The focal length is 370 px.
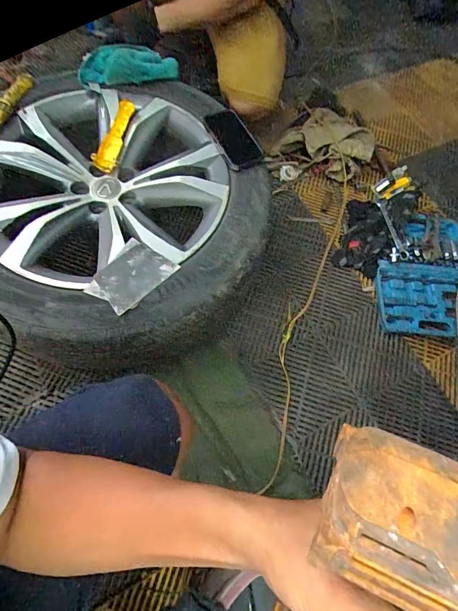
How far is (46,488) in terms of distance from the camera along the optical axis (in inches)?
12.32

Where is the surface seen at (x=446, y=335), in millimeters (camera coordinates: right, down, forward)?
(563, 76, 953)

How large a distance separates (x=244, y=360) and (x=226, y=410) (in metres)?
0.129

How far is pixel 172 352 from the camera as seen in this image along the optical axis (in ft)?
2.373

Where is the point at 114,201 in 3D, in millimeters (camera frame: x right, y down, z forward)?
(-249, -226, 800)

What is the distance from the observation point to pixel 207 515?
0.860 feet

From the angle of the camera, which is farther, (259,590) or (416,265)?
(416,265)

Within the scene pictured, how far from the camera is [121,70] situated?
33.20 inches

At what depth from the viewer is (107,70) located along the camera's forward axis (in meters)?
0.862

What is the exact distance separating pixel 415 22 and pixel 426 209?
0.730 metres

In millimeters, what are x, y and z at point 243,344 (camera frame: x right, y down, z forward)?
(35, 97, 918)

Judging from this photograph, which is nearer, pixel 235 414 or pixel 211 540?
pixel 211 540

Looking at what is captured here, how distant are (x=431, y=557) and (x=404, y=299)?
953 mm

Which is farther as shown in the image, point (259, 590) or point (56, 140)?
point (56, 140)

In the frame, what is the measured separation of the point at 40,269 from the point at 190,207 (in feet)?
1.082

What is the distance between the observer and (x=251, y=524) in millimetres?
241

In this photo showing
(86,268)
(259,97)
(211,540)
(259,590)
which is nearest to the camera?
(211,540)

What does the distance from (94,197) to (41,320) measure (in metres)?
0.309

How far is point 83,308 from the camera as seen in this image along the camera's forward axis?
2.148ft

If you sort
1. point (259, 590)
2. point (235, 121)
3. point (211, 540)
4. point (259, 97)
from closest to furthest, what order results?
1. point (211, 540)
2. point (259, 590)
3. point (235, 121)
4. point (259, 97)

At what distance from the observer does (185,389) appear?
2.657 feet

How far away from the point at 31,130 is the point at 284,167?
68.8cm

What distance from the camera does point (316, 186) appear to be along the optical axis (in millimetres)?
1150
